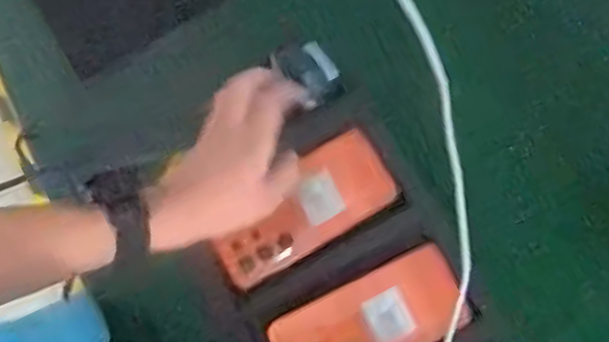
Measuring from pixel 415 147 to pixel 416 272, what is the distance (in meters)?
0.113

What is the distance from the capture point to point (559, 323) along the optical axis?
0.571 meters

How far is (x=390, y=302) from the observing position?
1.966 ft

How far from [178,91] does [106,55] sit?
0.088 metres

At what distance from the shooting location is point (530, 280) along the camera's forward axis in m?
0.584

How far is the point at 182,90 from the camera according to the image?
800 millimetres

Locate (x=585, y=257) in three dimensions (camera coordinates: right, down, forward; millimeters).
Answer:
(240, 74, 568)

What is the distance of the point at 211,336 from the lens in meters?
0.600

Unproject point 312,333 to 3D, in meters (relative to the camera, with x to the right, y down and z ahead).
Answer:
(0.008, 0.142, 0.601)

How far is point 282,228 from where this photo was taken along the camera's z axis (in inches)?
24.47

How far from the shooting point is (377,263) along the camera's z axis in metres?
0.607

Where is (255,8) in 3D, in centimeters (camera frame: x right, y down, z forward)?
(-5.6, -18.6, 77.4)

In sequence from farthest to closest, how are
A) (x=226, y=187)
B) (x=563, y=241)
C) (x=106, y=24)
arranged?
(x=106, y=24) > (x=563, y=241) > (x=226, y=187)

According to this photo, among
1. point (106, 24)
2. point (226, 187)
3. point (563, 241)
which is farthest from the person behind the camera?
point (106, 24)

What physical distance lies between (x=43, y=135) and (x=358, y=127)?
0.380 m

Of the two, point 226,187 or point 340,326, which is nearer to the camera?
point 226,187

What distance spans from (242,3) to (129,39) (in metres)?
0.134

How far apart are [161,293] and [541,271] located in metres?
0.331

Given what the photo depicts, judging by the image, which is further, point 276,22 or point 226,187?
point 276,22

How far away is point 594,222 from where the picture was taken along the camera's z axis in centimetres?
56.4

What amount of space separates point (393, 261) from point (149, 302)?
0.215 m

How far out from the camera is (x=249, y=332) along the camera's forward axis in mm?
603
